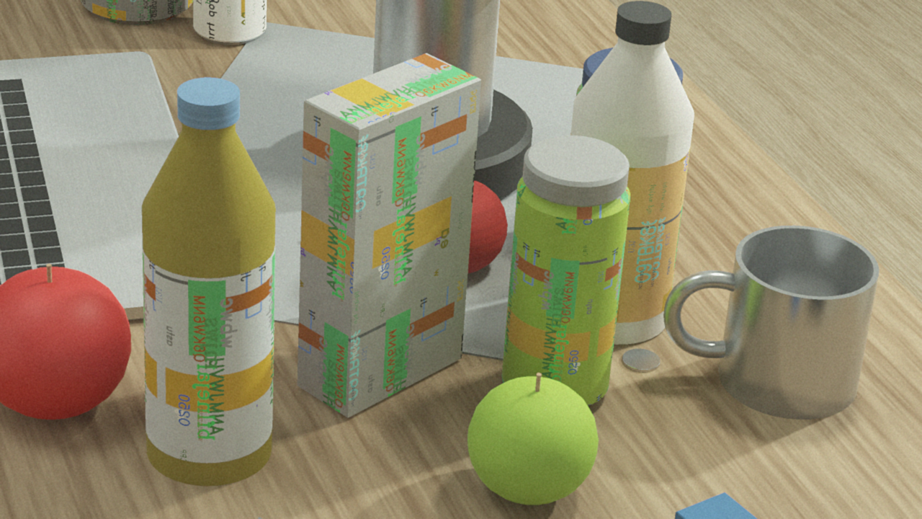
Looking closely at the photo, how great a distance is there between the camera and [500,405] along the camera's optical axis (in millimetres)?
1095

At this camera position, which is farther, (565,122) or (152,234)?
(565,122)

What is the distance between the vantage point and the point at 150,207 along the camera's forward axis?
105.4cm

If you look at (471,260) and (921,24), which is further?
(921,24)

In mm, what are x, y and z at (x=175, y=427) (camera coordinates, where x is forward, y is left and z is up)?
(1102, 146, -86)

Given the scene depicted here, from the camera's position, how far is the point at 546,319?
1.154 metres

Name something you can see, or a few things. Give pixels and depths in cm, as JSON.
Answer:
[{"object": "jar", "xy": [567, 264], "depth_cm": 113.4}, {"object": "box", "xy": [385, 231], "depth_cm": 113.1}]

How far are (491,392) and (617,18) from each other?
22.4 centimetres

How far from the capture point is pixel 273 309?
109.7 centimetres

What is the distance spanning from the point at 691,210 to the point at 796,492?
0.301 metres

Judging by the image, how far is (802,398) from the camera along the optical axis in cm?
119.3

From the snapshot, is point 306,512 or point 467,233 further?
point 467,233

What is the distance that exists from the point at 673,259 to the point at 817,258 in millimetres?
83

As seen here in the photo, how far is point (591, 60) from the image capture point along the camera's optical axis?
1.294m

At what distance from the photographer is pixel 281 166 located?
141.3 cm

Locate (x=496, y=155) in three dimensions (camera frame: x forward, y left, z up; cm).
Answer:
(137.0, -2.3, 6.6)

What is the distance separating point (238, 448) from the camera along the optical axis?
43.73 inches

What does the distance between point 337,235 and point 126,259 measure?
0.205 meters
